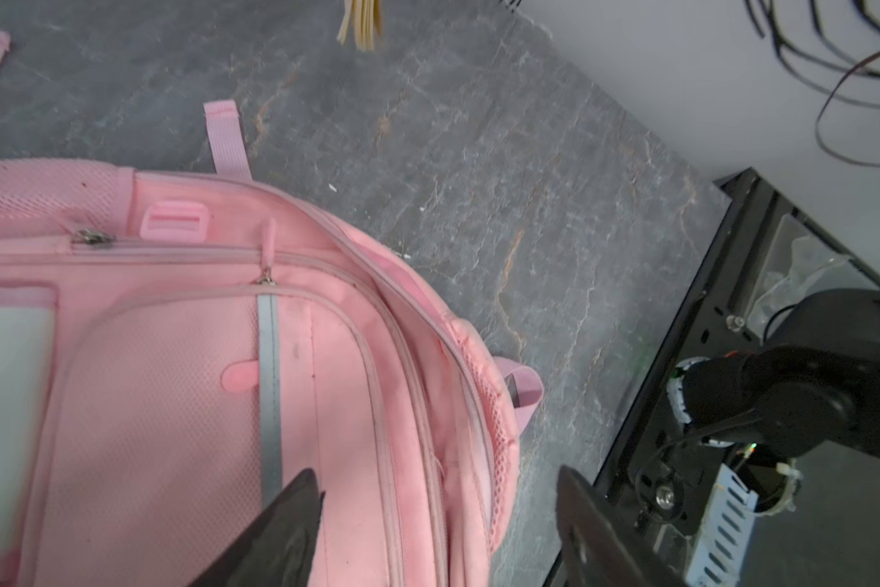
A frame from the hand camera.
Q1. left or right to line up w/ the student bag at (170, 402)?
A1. left

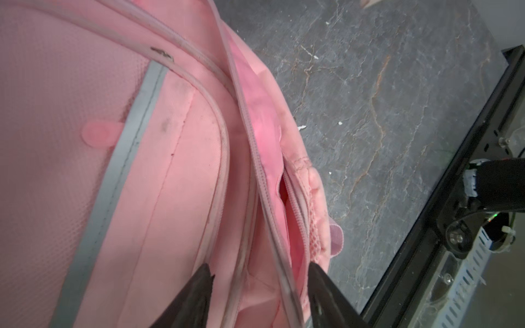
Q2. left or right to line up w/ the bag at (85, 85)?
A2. left

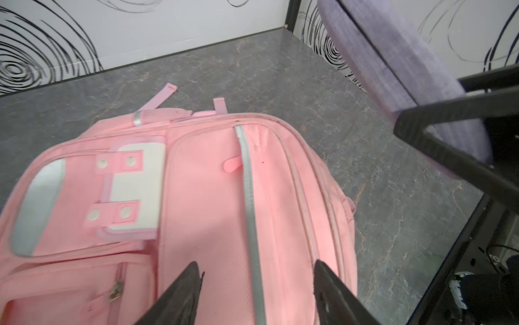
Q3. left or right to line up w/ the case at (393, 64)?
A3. right

